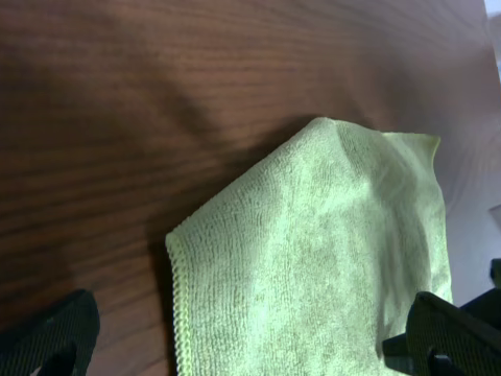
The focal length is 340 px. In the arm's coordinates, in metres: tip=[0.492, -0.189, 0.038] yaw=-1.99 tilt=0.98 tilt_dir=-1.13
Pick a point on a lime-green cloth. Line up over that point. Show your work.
Lime-green cloth: at (308, 252)
Going straight down, the gripper lands at: (158, 296)
Offset right in the image ~ 0.082 m
Offset up in the image ~ 0.019 m
Image right, in the arm's axes = (cos(yaw), sin(yaw)) = (cos(-1.99), sin(-1.99)) = (-0.407, -0.913)
Image up, in the arm's axes = (-sin(yaw), cos(yaw)) = (0.913, -0.407)
Move = offset right * image right + offset up * image up = 0.082 * (-0.407, -0.913) + 0.019 * (0.913, -0.407) = (-0.016, -0.083) m
Target = tip + move = (0.492, -0.189) + (-0.016, -0.083) = (0.476, -0.272) m
Distance to move = sqrt((-0.016)**2 + (-0.083)**2) = 0.085 m
Lined up already (within 0.02 m)? 0.085 >= 0.02, so no
